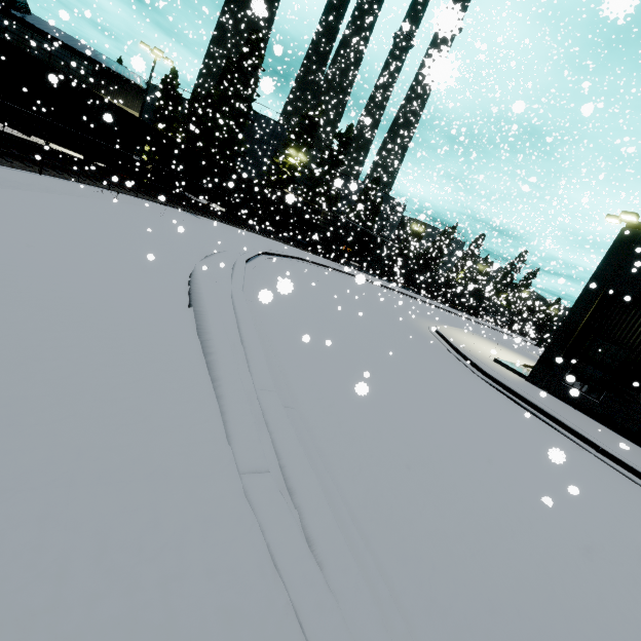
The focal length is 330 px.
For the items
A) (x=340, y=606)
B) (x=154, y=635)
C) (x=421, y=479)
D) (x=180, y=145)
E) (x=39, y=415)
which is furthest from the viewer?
(x=180, y=145)

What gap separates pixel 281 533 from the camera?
8.66ft

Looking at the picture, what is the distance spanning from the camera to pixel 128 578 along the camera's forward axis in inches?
77.9

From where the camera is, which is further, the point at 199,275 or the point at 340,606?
the point at 199,275

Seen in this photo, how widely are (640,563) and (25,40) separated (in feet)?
141

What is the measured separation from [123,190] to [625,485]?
2472 centimetres

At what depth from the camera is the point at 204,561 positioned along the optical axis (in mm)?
2233

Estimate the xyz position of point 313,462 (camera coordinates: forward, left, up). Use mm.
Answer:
(3964, 78, -1704)

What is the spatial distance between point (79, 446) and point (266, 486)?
1556 mm

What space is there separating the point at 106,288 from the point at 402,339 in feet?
35.5

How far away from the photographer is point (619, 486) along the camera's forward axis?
8.08 metres

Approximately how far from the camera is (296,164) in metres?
42.8

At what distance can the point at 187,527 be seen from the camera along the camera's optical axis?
2.40 m

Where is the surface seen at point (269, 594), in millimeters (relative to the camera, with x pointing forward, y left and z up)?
(2220, 339, -1828)

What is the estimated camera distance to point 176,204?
23.3m

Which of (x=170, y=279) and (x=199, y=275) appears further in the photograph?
(x=199, y=275)

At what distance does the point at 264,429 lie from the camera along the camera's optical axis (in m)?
3.82

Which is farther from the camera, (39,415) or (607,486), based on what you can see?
(607,486)

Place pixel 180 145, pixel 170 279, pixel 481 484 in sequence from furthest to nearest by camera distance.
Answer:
pixel 180 145, pixel 170 279, pixel 481 484

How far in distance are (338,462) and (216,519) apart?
204 centimetres

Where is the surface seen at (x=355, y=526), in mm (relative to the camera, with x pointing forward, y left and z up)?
(3419, -368, -2128)

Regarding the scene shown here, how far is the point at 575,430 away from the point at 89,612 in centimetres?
1285

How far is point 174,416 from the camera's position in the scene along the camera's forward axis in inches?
134
